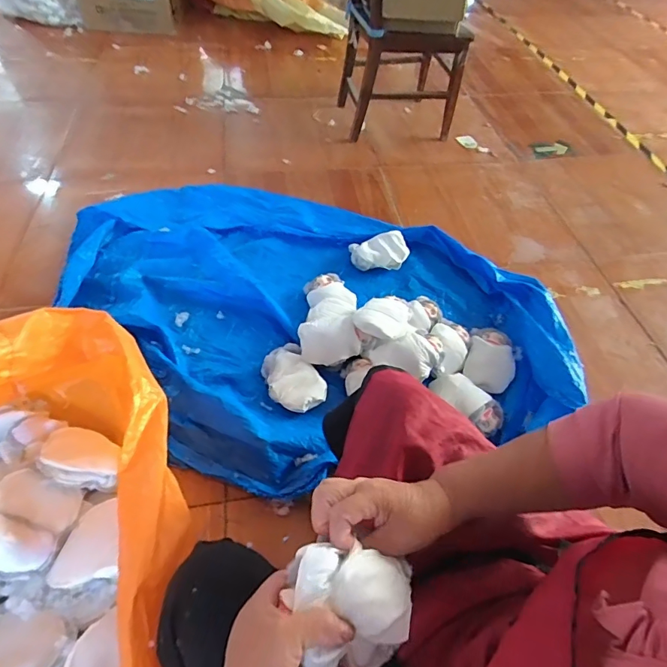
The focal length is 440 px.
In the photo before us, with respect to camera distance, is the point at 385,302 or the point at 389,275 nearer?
the point at 385,302

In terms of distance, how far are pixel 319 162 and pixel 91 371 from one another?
1.126 m

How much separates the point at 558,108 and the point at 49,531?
240.7 cm

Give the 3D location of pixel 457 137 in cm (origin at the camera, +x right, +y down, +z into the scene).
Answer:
(51.8, -82.1, 180.2)

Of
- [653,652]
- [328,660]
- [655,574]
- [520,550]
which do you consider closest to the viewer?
[653,652]

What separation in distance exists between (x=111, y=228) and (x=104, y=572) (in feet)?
3.226

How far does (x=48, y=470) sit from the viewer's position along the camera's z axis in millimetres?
803

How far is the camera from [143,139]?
179.9 cm

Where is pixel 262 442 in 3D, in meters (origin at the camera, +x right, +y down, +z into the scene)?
(-0.148, 0.228, 0.950)

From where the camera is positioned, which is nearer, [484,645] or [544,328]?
[484,645]

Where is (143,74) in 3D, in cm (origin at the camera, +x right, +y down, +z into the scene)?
(-84.5, -115.6, 196.4)

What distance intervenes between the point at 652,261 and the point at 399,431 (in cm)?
139.2

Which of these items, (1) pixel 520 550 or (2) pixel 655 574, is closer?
(2) pixel 655 574

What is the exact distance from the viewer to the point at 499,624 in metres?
0.365

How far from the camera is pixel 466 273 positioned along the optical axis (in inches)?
51.58

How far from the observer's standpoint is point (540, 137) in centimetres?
187.2

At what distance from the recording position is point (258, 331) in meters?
1.206

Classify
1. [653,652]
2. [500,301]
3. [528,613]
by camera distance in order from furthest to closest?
[500,301] > [528,613] > [653,652]

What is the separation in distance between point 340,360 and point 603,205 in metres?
1.234

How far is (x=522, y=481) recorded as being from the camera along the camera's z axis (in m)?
0.434

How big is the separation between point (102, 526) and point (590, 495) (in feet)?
2.354

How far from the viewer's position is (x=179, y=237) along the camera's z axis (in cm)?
133.6

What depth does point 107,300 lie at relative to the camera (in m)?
1.221
